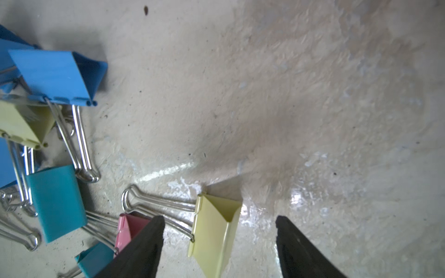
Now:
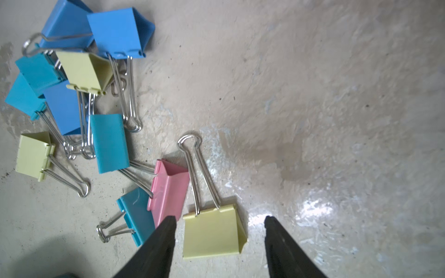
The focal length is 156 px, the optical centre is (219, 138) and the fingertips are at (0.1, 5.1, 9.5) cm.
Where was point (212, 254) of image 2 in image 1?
out of view
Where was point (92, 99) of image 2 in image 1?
[30, 151]
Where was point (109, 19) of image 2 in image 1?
[42, 61]
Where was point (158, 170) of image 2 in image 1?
[122, 226]
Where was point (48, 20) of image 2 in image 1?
out of view
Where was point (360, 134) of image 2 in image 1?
[327, 199]
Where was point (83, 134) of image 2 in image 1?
[21, 187]
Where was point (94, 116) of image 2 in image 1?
[32, 175]
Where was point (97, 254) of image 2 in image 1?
out of view
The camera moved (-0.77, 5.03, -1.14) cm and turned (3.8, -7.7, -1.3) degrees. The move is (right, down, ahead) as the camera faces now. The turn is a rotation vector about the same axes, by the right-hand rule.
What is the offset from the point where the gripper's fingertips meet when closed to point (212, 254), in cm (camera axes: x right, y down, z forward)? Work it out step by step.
Same point in image 1: out of view, so can't triangulate
Depth by eye ≈ 12.4 cm
Right of the camera ≈ -0.6 cm
Down from the camera ≈ 8.7 cm
Offset = (right, down, depth) - fingertips = (-0.6, 8.7, 12.4) - (0.1, 5.1, 9.5) = (-0.7, 3.6, 2.9) cm
Would closing now pinch that exact spot? no
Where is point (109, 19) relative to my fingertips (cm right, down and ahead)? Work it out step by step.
Same point in image 1: (42, 61)
Lens distortion: small
Without the rotation = (42, 61) rotated by (-3.8, 7.7, 1.3) degrees = (89, 79)
Shift in y = 79 - 19 = 60 px
Pixels from centre = 79 - 138 = -59 px
Depth = (focal length · move down - pixels from centre · move ahead) / shift = (156 · 5.03 - (-59) · (-1.14)) / 60 = (784.68 - 67.26) / 60 = 717.42 / 60 = 12.0 cm
Right of the camera ≈ -8.5 cm
Down from the camera ≈ -8.5 cm
Offset = (right, down, depth) - fingertips = (-8.5, -8.5, 12.0) - (0.1, 5.1, 9.5) = (-8.6, -13.6, 2.5) cm
Would closing now pinch that exact spot? no
